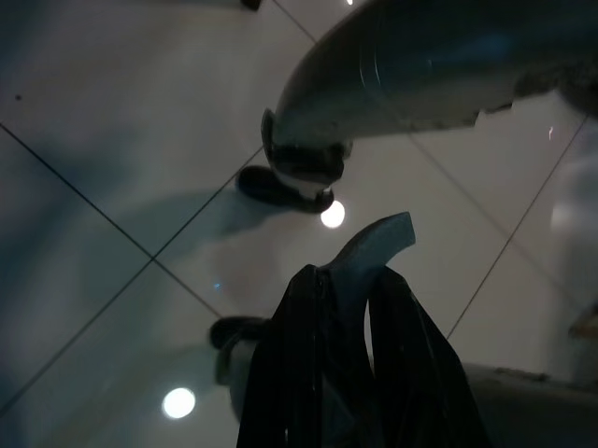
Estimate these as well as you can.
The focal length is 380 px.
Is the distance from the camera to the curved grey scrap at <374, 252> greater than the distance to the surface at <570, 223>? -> no
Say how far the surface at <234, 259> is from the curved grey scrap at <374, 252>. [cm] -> Looks like 57.0 cm.
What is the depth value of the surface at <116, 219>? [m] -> Estimated at 0.609 m.
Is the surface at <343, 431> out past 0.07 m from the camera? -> yes
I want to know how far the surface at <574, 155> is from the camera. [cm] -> Around 93.3 cm.
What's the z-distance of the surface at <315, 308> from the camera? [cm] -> About 8.4 cm from the camera.
